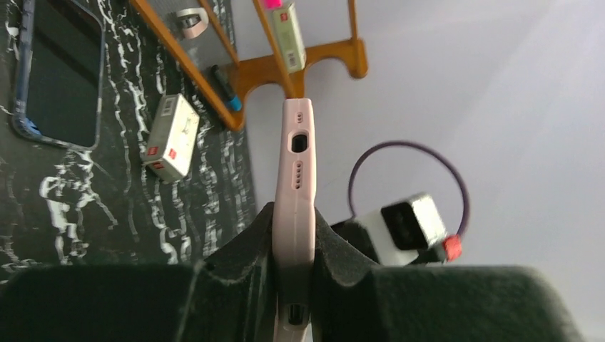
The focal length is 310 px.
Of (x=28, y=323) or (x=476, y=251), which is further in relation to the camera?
(x=476, y=251)

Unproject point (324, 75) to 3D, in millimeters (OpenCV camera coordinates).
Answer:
(70, -248, 774)

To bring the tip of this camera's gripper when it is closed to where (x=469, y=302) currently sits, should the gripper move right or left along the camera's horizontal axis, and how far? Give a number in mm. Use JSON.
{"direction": "right", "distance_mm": 21}

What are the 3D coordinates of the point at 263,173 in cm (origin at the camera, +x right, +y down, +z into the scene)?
(-8.8, -0.1, 81.5)

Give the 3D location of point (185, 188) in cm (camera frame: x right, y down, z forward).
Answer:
(-17.6, 2.3, 48.7)

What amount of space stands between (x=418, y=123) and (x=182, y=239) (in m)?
0.579

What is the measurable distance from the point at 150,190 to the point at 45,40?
19.5 cm

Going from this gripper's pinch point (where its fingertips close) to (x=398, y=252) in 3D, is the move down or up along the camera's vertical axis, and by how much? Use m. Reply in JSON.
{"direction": "down", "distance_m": 0.049}

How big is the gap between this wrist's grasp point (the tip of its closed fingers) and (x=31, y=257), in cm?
24.5

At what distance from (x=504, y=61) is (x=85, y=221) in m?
0.832

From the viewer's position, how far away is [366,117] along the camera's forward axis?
2.492 ft

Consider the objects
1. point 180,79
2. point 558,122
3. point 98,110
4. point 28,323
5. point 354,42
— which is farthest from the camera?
point 558,122

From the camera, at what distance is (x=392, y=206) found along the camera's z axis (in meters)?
0.262

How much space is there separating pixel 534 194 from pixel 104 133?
32.93 inches

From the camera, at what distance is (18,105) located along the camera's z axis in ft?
0.818

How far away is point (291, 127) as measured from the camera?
11.6cm

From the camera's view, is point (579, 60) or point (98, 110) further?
point (579, 60)

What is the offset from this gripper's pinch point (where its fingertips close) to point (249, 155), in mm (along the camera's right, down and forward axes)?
(-119, -64, 636)

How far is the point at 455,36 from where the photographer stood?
703 millimetres

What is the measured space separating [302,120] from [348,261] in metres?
0.060

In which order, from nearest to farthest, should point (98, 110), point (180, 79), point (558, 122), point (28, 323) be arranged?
point (28, 323), point (98, 110), point (180, 79), point (558, 122)

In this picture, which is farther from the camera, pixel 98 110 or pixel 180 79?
pixel 180 79

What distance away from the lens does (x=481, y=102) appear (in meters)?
0.700

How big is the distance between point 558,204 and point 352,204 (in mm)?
456

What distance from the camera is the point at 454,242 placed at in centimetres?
24.8

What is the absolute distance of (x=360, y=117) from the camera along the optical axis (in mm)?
762

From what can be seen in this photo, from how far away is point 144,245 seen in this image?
382 millimetres
